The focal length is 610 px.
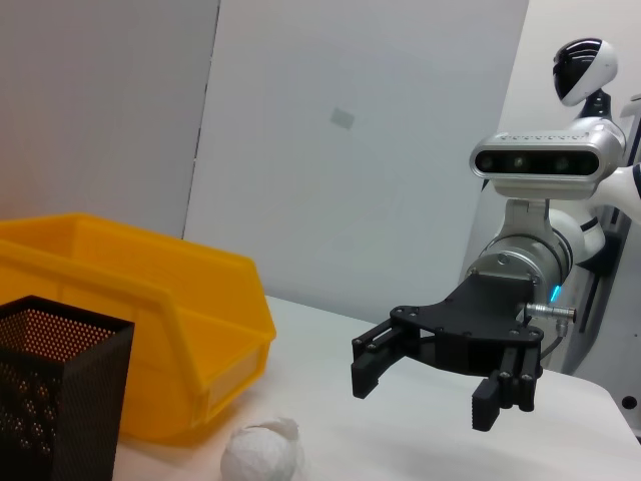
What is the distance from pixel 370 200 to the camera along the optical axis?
831 mm

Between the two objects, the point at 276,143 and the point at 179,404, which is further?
the point at 276,143

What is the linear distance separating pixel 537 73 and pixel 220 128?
1510 mm

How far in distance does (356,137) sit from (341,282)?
0.201m

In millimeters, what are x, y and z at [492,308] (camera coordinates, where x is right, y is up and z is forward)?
(117, -43, 401)

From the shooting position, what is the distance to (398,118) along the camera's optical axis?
0.808m

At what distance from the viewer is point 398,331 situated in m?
0.395

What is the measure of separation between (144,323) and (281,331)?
12.81 inches

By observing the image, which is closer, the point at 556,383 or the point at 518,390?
the point at 518,390

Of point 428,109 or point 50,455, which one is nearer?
point 50,455

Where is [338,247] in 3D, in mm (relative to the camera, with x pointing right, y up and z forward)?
(34, -6, 848)

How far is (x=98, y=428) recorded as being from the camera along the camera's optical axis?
0.349 metres

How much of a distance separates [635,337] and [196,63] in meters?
1.486

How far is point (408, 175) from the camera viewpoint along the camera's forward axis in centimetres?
81.8

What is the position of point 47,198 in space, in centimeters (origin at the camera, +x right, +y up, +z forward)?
(-24.8, 4.1, 57.4)

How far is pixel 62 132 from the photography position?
574mm

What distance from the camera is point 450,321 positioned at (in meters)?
0.387

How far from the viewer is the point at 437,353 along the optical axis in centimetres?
38.0

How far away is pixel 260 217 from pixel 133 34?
30.4 cm

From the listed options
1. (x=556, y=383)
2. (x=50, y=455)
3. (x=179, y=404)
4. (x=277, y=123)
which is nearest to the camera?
(x=50, y=455)

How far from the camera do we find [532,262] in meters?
0.442

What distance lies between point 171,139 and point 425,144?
330mm

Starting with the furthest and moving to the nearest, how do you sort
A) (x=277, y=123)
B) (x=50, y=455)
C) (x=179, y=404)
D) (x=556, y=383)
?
(x=277, y=123), (x=556, y=383), (x=179, y=404), (x=50, y=455)
